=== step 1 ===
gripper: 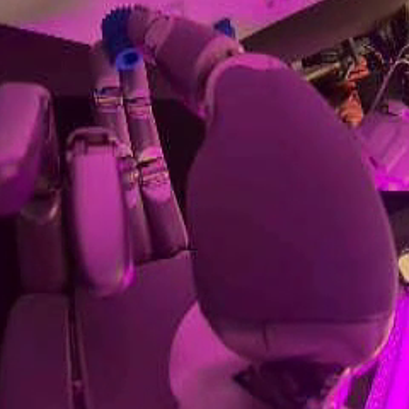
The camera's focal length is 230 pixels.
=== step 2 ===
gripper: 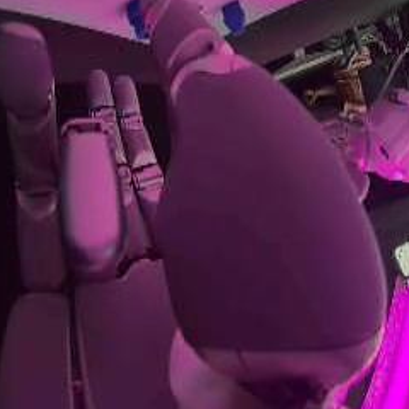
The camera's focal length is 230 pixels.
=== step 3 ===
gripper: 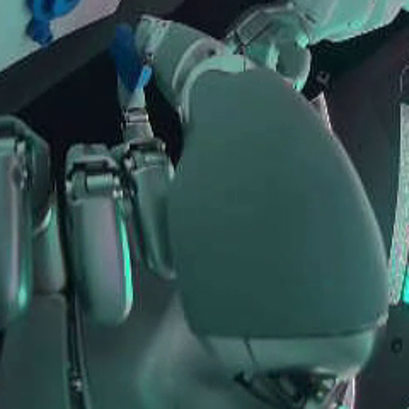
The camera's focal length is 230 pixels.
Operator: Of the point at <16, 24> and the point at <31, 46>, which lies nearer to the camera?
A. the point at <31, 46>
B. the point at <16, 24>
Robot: B
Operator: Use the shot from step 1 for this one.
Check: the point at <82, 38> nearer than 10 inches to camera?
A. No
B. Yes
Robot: B
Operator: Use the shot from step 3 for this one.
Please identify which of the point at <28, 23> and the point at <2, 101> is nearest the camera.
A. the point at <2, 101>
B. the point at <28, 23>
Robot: B
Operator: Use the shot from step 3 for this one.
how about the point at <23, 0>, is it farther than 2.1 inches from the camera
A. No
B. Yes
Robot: B
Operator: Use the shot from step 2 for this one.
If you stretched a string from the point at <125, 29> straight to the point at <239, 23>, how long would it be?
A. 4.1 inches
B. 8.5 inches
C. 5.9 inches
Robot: A
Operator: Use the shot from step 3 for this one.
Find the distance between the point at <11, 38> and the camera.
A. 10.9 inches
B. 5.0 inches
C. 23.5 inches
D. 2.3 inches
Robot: B
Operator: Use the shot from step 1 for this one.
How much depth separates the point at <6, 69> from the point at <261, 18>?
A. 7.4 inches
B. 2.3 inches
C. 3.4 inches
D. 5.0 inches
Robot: C
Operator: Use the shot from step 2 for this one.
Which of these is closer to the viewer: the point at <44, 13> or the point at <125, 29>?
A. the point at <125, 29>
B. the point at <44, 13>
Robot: B
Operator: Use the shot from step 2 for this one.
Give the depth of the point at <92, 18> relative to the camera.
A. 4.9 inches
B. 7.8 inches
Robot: A
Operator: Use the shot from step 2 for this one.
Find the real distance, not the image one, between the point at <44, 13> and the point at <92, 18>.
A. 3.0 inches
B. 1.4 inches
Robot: B
